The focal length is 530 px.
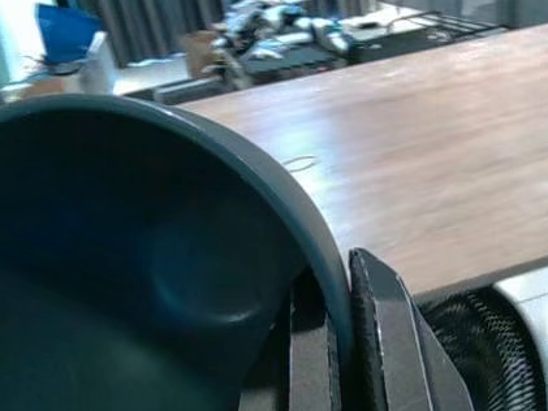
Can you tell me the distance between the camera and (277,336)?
7.9cm

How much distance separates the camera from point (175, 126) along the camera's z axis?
0.086 metres

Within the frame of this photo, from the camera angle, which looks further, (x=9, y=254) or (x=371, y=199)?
(x=371, y=199)

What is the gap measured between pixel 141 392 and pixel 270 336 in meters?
0.075

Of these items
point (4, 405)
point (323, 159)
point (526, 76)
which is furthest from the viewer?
point (526, 76)

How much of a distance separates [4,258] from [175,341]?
50mm

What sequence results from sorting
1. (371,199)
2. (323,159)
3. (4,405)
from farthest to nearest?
(323,159)
(371,199)
(4,405)

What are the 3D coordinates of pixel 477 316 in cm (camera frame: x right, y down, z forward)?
(22.3, 12.2, 56.7)

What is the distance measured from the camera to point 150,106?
0.286 ft

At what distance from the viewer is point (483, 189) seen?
0.476 m

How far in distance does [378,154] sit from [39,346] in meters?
0.494

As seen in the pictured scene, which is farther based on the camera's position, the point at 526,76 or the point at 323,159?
the point at 526,76

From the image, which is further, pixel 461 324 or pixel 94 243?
pixel 461 324

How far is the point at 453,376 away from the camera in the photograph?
0.074 metres

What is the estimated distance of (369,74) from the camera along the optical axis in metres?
0.900

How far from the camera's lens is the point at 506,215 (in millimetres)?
430

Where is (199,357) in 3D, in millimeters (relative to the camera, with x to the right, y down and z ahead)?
(-21, 42, 147)

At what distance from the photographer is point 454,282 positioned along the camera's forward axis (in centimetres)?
36.7

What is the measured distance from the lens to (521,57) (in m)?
0.836

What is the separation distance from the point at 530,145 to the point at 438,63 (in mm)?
396

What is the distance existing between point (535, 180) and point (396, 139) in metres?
0.180

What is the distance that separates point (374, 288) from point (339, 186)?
450mm

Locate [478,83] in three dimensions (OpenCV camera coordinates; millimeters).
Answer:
(300, -178, 757)
